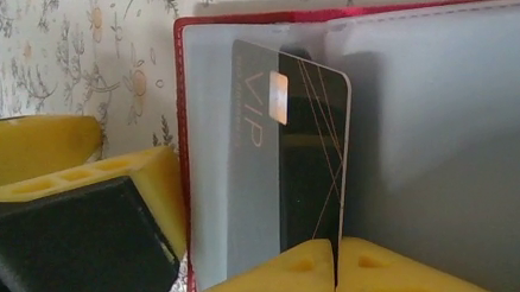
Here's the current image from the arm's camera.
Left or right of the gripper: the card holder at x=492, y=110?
Right.
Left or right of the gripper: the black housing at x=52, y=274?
Left.
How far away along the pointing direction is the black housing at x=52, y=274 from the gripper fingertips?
2cm.
